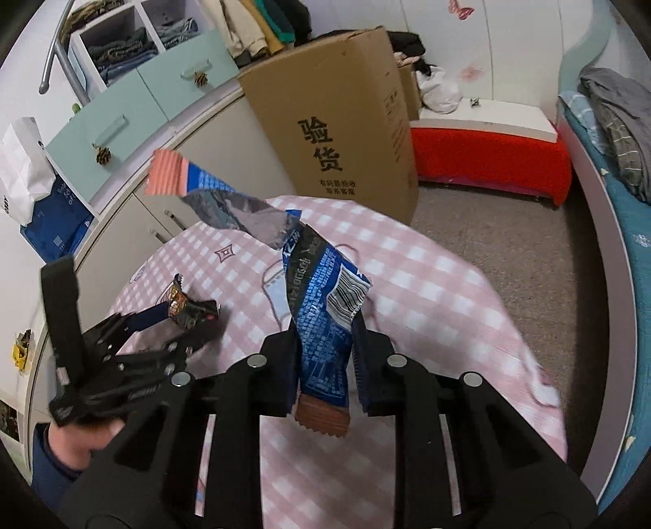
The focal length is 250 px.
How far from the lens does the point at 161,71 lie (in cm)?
51.5

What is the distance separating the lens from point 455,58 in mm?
814

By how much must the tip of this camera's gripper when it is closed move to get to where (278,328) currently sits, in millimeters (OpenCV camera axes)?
(-39, 23, 55)

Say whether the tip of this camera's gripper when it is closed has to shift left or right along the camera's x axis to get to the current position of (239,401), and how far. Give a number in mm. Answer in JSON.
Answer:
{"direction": "left", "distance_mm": 26}

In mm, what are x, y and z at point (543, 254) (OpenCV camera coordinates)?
(899, 16, 756)

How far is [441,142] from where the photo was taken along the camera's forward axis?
0.908 m

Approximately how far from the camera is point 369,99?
23.41 inches

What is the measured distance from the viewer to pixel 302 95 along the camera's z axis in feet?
2.121

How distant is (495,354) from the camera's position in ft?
0.390

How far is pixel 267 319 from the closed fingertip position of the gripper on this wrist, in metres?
0.083

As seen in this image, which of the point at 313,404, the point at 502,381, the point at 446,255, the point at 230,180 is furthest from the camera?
the point at 230,180

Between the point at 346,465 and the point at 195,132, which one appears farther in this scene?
the point at 195,132

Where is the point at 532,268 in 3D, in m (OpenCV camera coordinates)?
(0.815, 0.068, 0.750)

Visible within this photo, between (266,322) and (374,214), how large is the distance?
13.3 centimetres

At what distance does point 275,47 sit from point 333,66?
0.420 metres

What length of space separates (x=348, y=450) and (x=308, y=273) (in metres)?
0.112

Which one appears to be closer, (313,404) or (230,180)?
(313,404)

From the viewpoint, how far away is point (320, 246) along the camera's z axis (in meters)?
0.115

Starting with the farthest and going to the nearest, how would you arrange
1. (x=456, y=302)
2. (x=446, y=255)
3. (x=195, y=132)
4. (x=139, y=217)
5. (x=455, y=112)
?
1. (x=455, y=112)
2. (x=195, y=132)
3. (x=139, y=217)
4. (x=446, y=255)
5. (x=456, y=302)

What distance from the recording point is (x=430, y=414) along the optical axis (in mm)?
53

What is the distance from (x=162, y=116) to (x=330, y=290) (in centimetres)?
84.1

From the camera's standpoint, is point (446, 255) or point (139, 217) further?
point (139, 217)

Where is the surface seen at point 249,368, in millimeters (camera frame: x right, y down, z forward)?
(-26, 39, 74)

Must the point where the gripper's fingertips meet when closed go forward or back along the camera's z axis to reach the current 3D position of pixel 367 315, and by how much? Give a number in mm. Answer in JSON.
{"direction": "forward", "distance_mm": 39}

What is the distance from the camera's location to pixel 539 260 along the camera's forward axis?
75.2cm

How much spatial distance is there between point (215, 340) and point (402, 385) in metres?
0.181

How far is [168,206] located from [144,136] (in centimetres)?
25.1
